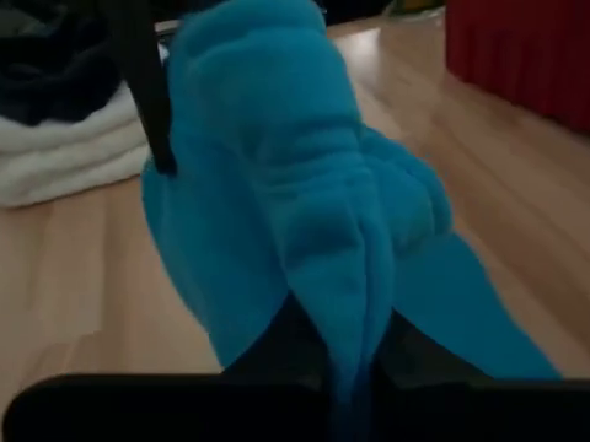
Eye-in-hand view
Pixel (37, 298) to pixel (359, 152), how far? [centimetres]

26.4 cm

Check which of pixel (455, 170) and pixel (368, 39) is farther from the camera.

pixel (368, 39)

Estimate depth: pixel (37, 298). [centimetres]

26.6 cm

